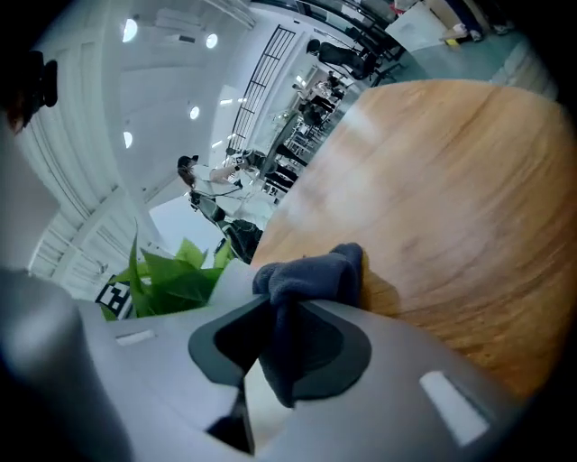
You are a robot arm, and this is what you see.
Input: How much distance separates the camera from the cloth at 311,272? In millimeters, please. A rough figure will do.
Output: Approximately 85 millimetres
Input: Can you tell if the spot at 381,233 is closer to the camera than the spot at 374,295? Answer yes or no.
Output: No
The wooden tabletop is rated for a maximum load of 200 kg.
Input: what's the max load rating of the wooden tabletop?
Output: 200 kg
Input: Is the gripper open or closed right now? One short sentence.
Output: It's closed on a piece of dark fabric.
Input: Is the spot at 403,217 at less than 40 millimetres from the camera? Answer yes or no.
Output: No
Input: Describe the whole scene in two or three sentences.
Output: A gripper is holding a dark blue-grey cloth at the edge of a round wooden tabletop. Green leaves show on the left, and the view is tilted. Behind is a large bright room with a white ceiling, round lights, chairs and a person in a light top and dark cap.
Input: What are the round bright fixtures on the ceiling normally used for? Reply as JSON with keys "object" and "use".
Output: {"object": "ceiling lights", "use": "lighting the room"}
